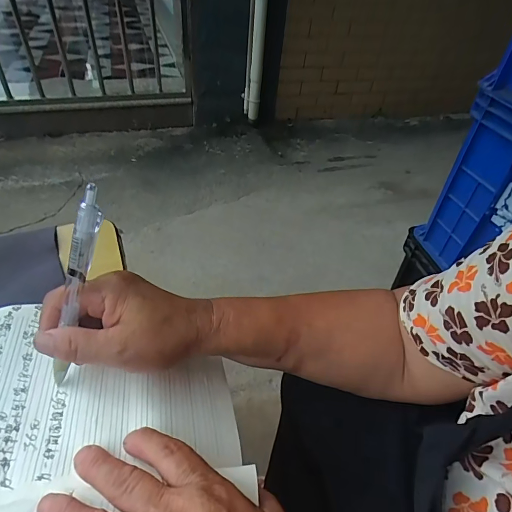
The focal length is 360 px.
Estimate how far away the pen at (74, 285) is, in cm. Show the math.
Edge pixels: (96, 186), (53, 375)
Real span parallel to the image plane ≈ 12.9 cm
Span in pixels = √((96 - 53)² + (375 - 186)²) = 194 px
Distance = focal length · real span / span in pixels = 360 · 12.9 / 194 = 23.9 cm
